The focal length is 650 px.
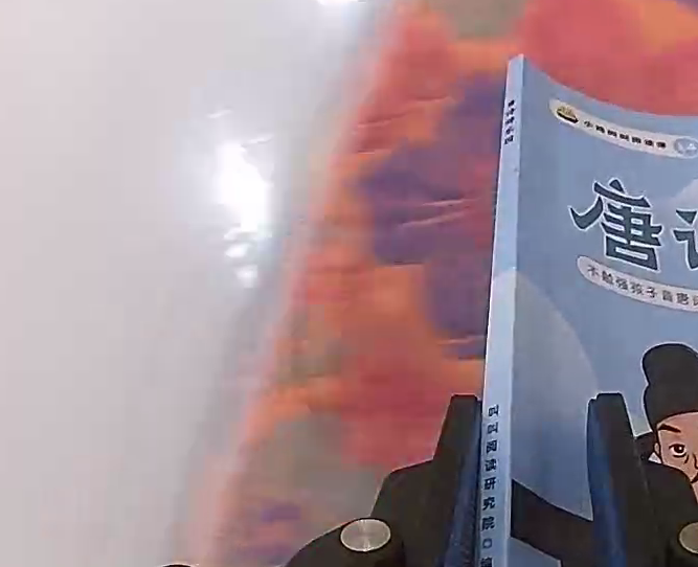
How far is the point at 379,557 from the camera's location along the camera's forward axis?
84 mm

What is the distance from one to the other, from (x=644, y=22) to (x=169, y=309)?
234 millimetres

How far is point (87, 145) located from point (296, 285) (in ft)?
0.37

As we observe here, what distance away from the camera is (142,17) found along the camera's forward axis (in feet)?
0.90

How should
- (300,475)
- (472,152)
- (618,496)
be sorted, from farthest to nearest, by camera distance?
(472,152) → (300,475) → (618,496)

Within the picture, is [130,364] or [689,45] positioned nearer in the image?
[130,364]

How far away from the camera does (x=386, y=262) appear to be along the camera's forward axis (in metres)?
0.21

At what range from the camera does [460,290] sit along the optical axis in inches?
7.94

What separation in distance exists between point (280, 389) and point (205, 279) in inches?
1.90

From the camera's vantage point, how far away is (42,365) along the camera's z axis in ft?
0.69

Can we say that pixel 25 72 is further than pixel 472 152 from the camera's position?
Yes

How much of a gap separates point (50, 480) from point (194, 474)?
0.176ft

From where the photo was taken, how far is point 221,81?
256 millimetres

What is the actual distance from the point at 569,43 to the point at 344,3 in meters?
0.10

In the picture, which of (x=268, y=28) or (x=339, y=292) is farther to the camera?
(x=268, y=28)

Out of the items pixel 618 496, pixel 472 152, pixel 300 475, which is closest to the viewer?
pixel 618 496

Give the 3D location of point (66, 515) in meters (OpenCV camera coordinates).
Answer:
(-0.098, 0.075, 0.189)

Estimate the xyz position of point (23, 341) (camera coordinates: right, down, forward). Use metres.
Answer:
(-0.121, 0.022, 0.214)

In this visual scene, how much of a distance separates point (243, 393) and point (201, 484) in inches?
1.27

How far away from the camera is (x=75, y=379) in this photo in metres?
0.21

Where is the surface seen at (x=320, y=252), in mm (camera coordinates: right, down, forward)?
(-10, -10, 218)

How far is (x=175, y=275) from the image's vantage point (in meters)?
0.22

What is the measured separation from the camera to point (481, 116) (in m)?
0.23
